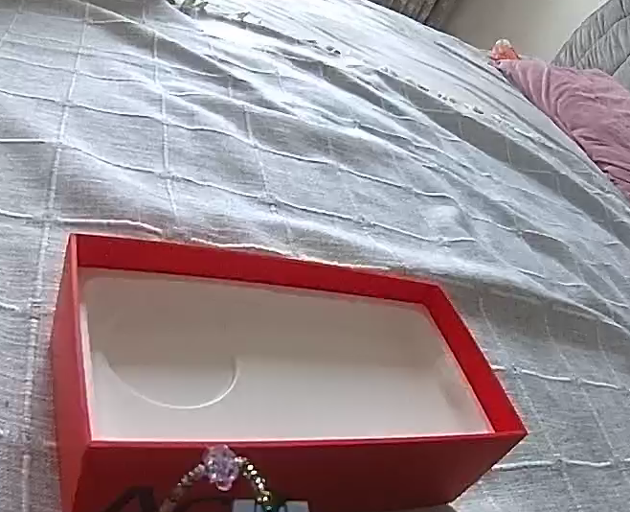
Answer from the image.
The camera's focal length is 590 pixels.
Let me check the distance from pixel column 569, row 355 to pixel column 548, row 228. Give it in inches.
Roughly 10.1 in.
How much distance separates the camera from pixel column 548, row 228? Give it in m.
Roughly 0.644 m.
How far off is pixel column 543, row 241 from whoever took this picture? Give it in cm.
Roughly 57.6 cm.
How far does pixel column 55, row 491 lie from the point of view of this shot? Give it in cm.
Roughly 17.9 cm.
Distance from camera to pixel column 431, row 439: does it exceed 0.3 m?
No.
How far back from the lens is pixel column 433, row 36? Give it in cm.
Roughly 143.7 cm.
